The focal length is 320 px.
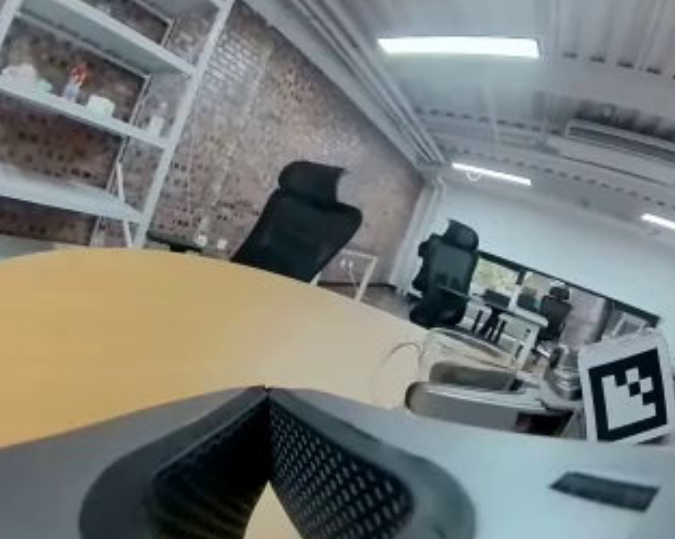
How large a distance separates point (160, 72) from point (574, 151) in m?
4.163

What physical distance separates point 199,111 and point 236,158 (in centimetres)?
55.0

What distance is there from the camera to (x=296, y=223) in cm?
120.0

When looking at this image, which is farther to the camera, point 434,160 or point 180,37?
point 434,160

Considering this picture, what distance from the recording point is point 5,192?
85.9 centimetres

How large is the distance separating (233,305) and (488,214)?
5.573 meters

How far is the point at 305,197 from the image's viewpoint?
1205 mm

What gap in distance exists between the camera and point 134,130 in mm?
1242

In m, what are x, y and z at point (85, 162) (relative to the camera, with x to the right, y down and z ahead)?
(-1.549, -0.629, 1.565)

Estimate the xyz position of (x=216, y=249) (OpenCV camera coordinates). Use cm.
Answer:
(-107.9, -16.9, 279.0)

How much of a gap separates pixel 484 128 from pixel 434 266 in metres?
3.021

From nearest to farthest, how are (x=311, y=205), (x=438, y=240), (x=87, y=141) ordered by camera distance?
(x=311, y=205), (x=87, y=141), (x=438, y=240)

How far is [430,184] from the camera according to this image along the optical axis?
5.762 meters

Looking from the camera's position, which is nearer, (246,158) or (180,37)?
(180,37)

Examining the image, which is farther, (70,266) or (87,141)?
(87,141)

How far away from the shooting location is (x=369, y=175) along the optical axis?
15.207ft

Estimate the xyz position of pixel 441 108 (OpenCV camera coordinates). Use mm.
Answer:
(1538, -2223, 4279)

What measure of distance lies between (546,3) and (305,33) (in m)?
2.070

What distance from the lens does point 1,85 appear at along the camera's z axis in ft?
2.220

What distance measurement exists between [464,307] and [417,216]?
12.986ft

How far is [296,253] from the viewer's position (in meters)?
1.160

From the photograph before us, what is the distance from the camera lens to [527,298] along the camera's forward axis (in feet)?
8.907

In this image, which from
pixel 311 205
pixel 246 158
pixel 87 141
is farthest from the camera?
pixel 246 158
